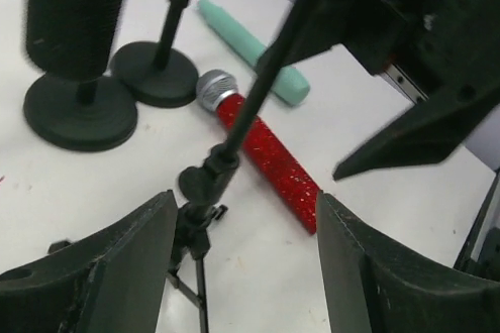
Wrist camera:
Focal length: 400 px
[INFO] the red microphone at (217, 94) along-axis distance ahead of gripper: 26.8cm
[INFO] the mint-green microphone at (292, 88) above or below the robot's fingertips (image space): above
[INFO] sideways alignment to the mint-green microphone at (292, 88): right 4.8cm
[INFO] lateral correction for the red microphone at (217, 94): left
